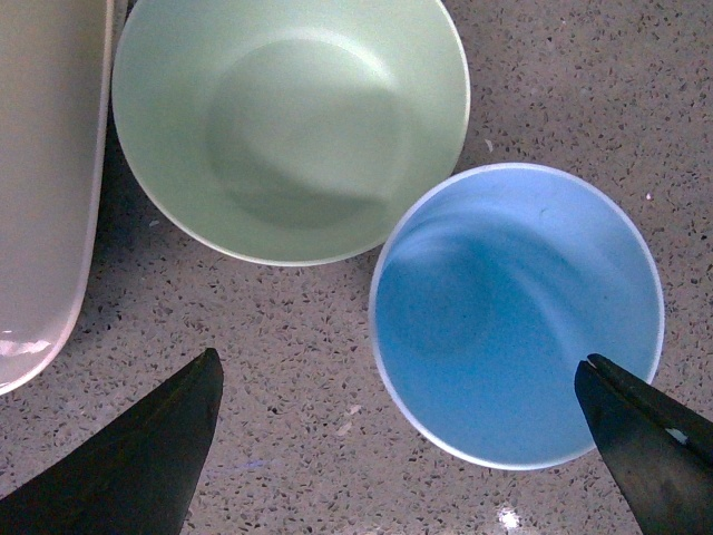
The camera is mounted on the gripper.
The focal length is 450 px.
Gripper pointing at the mint-green bowl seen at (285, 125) with under 20 mm of offset from its axis? Format: JSON
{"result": false}
the depth at the mint-green bowl? [millimetres] Format: JSON
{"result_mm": 189}
